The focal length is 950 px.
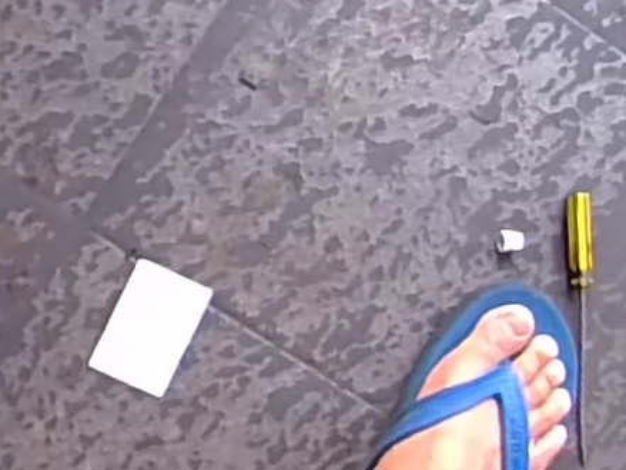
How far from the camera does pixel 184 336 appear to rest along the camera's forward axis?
2.023 feet

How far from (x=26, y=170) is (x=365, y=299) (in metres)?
0.233

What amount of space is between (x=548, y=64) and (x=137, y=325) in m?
0.323

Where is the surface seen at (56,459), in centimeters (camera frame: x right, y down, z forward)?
(-16.3, 14.2, 61.7)

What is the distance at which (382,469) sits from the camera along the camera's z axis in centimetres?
58.2

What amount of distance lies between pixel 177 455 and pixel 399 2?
0.331 meters

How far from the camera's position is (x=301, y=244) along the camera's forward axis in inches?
24.59

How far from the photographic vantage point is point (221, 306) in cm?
62.2

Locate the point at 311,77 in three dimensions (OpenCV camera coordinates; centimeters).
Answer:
(-0.1, -10.4, 62.2)

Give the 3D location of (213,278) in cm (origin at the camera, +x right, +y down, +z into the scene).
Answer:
(-6.5, 2.8, 62.0)

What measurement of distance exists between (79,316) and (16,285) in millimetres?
44

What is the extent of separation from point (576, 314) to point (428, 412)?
0.133 m

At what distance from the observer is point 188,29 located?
61.4cm

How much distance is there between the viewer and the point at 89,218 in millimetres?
613

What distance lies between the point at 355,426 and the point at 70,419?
18.3 centimetres

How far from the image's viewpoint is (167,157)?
61.6 cm

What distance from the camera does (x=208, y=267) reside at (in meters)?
0.620

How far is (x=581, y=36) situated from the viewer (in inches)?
24.99
